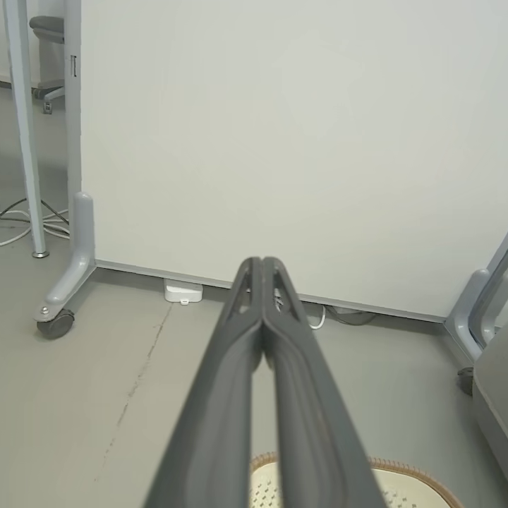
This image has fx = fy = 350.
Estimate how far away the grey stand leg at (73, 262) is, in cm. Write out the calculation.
Actual size ≈ 29.0 cm
Opposite edges: (48, 338), (92, 207)
Size in the image = √((92 - 48)² + (338 - 207)²) = 138 px
Depth = focal length × actual size / size in the image = 350 × 29.0 / 138 = 73.6 cm
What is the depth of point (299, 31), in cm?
61.2
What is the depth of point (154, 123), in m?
0.685
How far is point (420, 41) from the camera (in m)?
0.619
